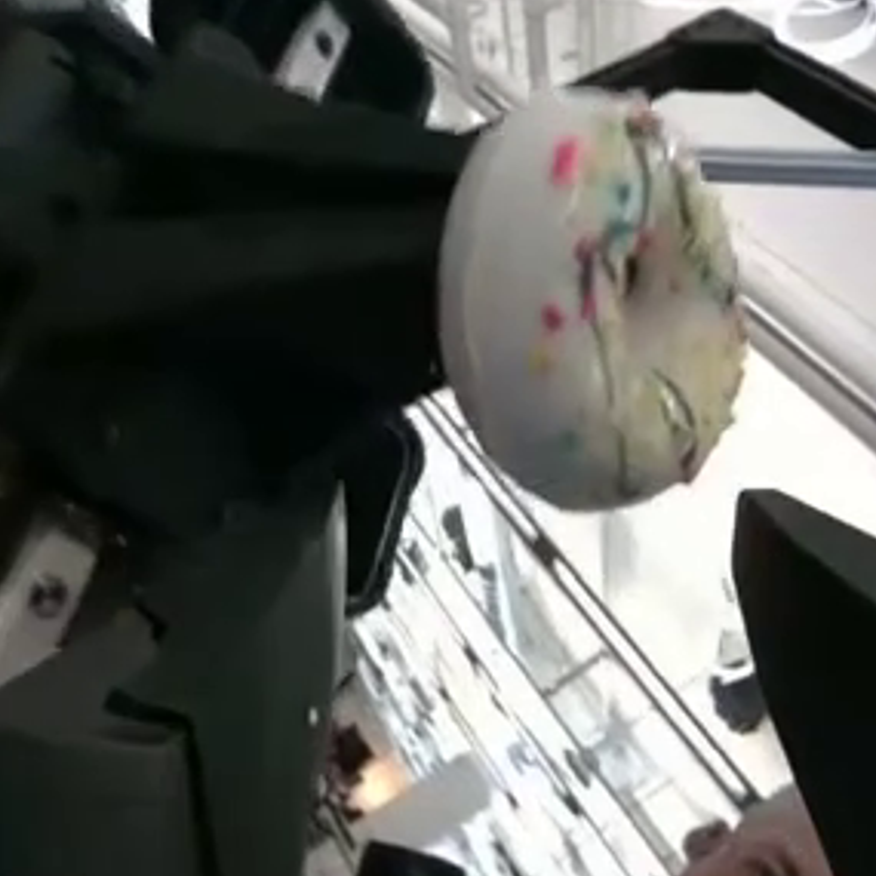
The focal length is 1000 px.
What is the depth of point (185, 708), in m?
0.062
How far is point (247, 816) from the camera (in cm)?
7.5
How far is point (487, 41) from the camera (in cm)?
321.7
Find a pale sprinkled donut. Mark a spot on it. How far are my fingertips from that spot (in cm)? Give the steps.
Where the fingertips would meet: at (556, 528), depth ≈ 11.0 cm
Pale sprinkled donut: at (594, 339), depth ≈ 11.3 cm
Forward = object depth − fingertip depth = 11.3 − 11.0 = 0.3 cm
Right of the fingertips ≈ 0.5 cm
Down from the fingertips ≈ -2.1 cm
Total distance = √(forward² + right² + down²) = √(0.3² + 0.5² + (-2.1)²) = 2.2 cm
